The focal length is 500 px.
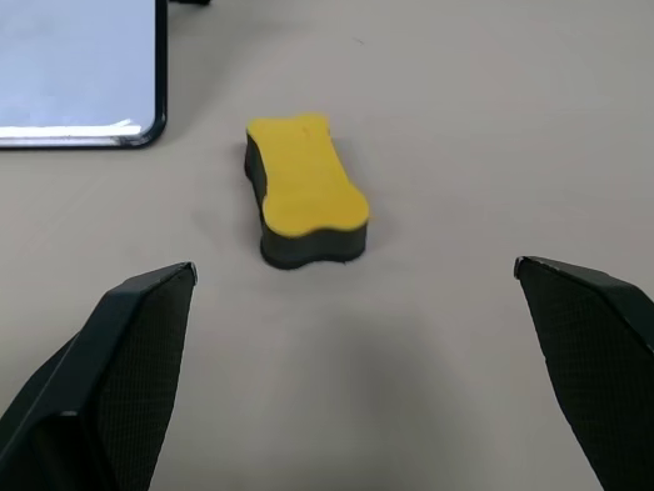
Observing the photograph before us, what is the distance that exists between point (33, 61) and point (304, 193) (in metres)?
0.13

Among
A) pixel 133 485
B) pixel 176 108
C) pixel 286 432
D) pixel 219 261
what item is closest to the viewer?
pixel 133 485

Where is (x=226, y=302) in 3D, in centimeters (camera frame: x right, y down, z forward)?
(-3.1, 1.8, 15.2)

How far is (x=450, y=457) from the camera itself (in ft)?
0.40

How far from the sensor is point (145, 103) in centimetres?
19.4

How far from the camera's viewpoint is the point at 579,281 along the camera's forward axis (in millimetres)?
82

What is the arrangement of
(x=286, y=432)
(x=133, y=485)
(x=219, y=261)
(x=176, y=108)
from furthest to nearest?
(x=176, y=108) → (x=219, y=261) → (x=286, y=432) → (x=133, y=485)

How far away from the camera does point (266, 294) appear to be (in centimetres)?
15.6

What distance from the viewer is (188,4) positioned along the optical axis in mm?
279

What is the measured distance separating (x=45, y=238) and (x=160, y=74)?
80mm

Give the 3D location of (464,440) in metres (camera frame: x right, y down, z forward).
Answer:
(0.034, 0.049, 0.126)

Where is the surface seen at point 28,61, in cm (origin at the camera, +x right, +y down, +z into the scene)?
(-12.0, -7.4, 18.9)

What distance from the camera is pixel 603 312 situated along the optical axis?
76 mm

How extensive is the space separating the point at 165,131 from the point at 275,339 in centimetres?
10.9

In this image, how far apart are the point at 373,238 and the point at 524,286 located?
7.8 cm

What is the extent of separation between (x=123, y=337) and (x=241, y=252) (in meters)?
0.10

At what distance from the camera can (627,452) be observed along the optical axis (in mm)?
71

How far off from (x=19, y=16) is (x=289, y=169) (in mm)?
131

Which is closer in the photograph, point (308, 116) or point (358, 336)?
point (358, 336)

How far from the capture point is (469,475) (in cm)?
12.0

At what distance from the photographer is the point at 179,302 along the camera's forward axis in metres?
0.09

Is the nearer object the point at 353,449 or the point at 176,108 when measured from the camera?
the point at 353,449

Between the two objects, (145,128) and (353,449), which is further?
(145,128)
